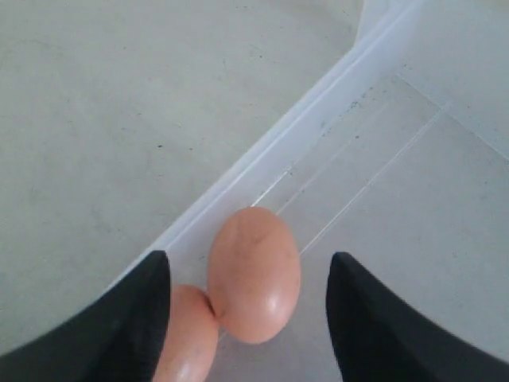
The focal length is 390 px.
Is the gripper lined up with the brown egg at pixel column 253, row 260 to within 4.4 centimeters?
Yes

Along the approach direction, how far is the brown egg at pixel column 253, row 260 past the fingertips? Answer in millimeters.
37 millimeters

